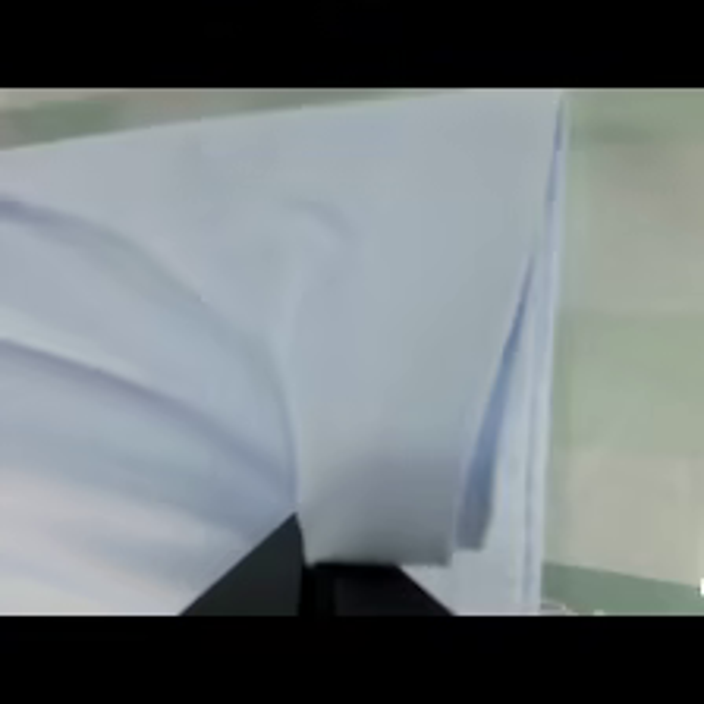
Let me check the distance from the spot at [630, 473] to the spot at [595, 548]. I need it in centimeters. 3.0 centimeters
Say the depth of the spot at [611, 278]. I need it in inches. 7.5 inches
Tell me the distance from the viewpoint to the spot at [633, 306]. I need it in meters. 0.191 meters
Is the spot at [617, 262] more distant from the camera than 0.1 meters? Yes
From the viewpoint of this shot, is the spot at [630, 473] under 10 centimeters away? No
